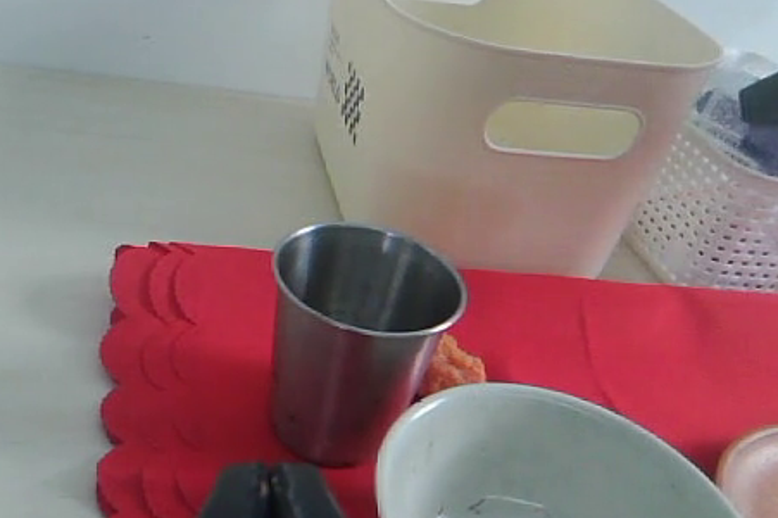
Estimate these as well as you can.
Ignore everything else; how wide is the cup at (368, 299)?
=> The span of the cup at (368, 299) from edge to edge is 6.1 cm.
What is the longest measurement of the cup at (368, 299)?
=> A ruler laid along the cup at (368, 299) would read about 9.4 cm.
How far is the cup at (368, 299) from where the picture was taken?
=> The camera is separated from the cup at (368, 299) by 35.8 cm.
